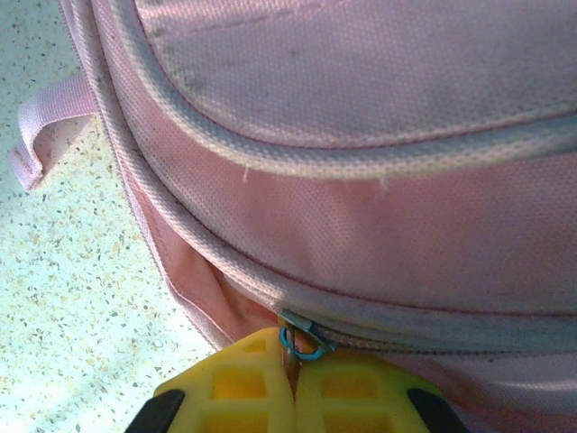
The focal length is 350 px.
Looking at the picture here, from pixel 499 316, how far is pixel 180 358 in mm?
157

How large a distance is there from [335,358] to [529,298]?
40 millimetres

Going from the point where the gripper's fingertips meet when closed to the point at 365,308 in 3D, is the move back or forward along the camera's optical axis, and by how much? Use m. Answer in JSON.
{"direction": "back", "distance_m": 0.023}

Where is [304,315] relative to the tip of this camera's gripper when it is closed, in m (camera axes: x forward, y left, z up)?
(-0.016, -0.002, 0.014)

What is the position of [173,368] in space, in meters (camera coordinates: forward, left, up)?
(0.182, 0.060, -0.077)

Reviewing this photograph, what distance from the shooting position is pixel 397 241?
2.73 inches

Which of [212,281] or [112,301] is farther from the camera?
[112,301]

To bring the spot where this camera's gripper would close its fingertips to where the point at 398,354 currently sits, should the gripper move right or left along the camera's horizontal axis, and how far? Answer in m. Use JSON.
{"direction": "right", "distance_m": 0.023}

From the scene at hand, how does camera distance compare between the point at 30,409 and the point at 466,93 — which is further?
the point at 30,409

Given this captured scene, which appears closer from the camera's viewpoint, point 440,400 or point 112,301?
point 440,400

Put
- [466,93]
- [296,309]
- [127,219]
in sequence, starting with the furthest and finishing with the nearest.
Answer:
1. [127,219]
2. [296,309]
3. [466,93]

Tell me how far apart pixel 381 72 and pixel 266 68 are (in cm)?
2.2

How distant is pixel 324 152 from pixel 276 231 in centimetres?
2.1

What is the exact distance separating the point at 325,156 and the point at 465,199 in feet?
0.087

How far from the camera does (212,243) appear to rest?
79 mm

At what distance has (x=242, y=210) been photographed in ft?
0.251

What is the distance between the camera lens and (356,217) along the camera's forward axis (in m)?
0.070

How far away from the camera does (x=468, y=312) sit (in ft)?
0.229

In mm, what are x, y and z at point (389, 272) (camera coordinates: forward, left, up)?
(70, -20, -11)

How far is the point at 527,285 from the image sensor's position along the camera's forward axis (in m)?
0.066

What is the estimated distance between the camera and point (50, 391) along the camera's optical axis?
202 millimetres

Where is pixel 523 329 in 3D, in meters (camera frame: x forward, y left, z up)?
(0.067, -0.045, -0.021)

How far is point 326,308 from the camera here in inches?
2.81

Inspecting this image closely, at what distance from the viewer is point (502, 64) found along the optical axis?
55mm

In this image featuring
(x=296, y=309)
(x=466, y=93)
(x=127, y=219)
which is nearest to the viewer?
(x=466, y=93)

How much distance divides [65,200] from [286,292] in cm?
17.4

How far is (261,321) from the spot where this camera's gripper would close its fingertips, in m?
0.013
